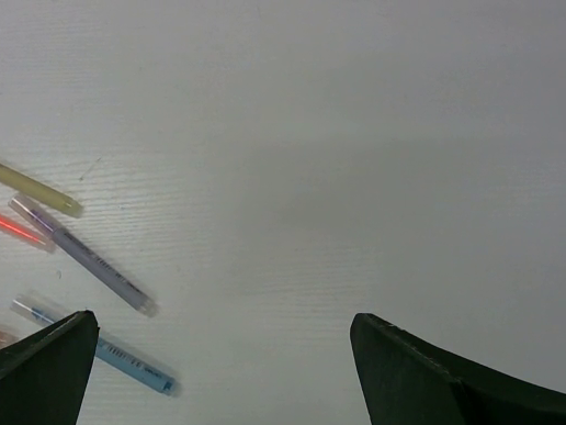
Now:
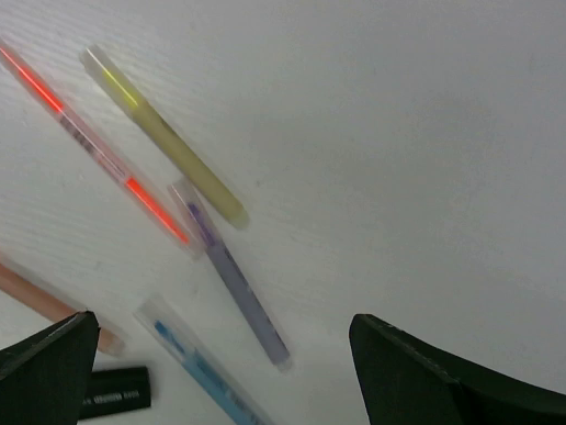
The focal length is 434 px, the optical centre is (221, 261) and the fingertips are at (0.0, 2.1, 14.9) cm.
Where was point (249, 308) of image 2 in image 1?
[98, 270]
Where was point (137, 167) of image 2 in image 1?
out of view
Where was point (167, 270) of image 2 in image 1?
[30, 267]
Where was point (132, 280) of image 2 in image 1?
[7, 285]
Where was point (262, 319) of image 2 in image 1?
[112, 275]
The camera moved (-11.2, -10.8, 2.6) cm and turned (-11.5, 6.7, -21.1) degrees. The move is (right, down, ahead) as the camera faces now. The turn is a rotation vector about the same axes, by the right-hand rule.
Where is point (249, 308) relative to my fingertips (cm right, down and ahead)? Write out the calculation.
Match in image 1: (98, 270)
Lens distortion: small
Without the rotation = (98, 270) rotated by (11.5, -6.7, 21.1) degrees = (60, 124)
Shift in x = 60 - 249 = -189 px
Pixels from centre = 60 - 221 = -161 px
Depth = (focal length × move right - pixels from centre × move ahead) / shift = (434 × (-11.2) - (-161) × 2.6) / (-189) = (-4860.8 - (-418.6)) / (-189) = -4442.2 / (-189) = 23.5 cm
Right of the camera = (x - centre x) × depth / focal length = (249 - 221) × 23.5 / 434 = 1.5 cm
Down from the camera = (y - centre y) × depth / focal length = (308 - 261) × 23.5 / 434 = 2.5 cm
Offset = (right, down, depth) - fingertips = (1.5, 2.5, 23.5) - (0.0, 2.1, 14.9) = (1.5, 0.4, 8.6) cm
Between the fingers? no
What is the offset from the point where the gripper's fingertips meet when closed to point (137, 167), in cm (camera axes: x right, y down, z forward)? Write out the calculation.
Match in image 1: out of view, so can't triangulate
Depth ≈ 23.1 cm
Right of the camera = (x - centre x) × depth / focal length = (137 - 221) × 23.1 / 434 = -4.5 cm
Down from the camera = (y - centre y) × depth / focal length = (167 - 261) × 23.1 / 434 = -5.0 cm
Offset = (right, down, depth) - fingertips = (-4.5, -5.0, 23.1) - (0.0, 2.1, 14.9) = (-4.5, -7.1, 8.2) cm
Between the fingers? no
